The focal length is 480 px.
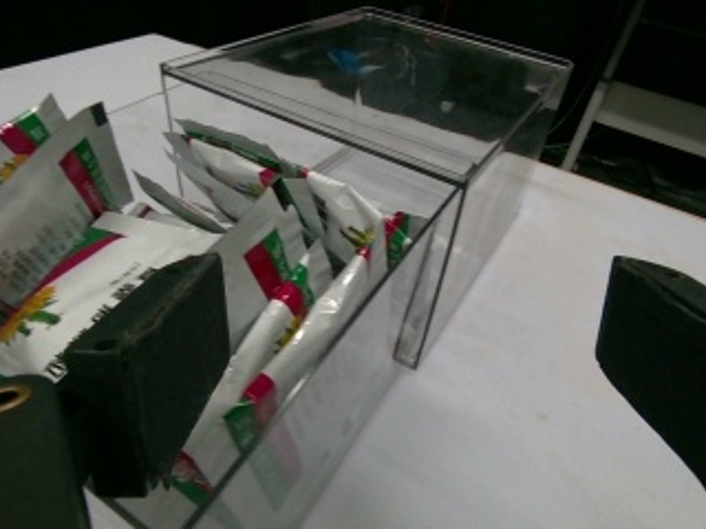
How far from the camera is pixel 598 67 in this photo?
1596 millimetres

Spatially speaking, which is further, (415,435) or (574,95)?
(574,95)

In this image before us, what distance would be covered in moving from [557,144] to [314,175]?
1920 millimetres

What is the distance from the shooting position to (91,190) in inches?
7.30

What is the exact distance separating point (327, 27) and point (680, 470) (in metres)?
0.315

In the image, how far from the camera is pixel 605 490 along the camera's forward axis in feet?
0.665

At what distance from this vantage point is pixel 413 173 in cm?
17.9

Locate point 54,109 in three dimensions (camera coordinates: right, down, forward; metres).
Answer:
(-0.103, -0.054, 0.169)

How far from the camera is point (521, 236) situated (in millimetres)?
340

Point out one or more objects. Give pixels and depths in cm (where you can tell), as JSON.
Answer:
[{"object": "box wall", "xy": [477, 221]}, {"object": "packets", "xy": [38, 241], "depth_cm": 17.0}]

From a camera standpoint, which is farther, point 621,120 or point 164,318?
point 621,120

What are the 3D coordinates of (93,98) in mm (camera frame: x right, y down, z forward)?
(-234, -151, 441)

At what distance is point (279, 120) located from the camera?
20.2cm

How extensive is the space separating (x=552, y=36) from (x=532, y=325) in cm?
148.1

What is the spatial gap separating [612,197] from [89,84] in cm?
48.7

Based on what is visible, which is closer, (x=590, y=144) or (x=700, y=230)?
(x=700, y=230)

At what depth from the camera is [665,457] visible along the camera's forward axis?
8.55 inches

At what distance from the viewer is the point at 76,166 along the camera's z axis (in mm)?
171
